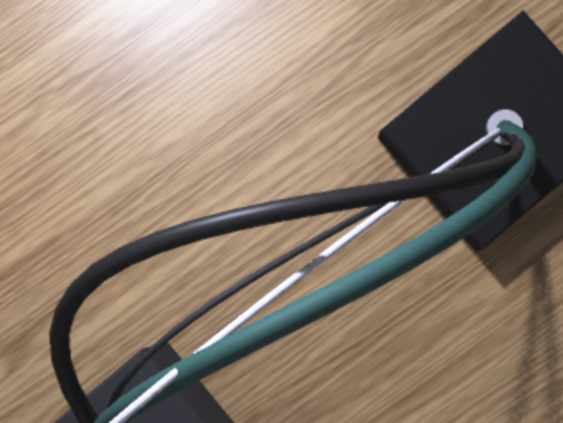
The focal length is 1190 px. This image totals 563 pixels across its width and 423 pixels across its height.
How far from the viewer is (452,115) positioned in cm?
76.4

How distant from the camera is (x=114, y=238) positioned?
0.796m

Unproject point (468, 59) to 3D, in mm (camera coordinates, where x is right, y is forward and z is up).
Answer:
(119, 767, 97)

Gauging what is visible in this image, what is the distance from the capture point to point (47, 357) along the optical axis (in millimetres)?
790

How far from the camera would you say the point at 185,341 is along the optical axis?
31.07 inches

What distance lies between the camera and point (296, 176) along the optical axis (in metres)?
0.798

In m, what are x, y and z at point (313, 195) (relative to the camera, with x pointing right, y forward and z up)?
(0.014, 0.533, 0.007)

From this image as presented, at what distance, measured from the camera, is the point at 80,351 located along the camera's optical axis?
31.09 inches

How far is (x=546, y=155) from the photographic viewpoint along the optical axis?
29.94 inches

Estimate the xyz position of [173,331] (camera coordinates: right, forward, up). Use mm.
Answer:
(-53, 586, -59)

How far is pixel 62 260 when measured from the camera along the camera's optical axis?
795 millimetres

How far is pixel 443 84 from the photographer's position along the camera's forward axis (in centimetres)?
76.5
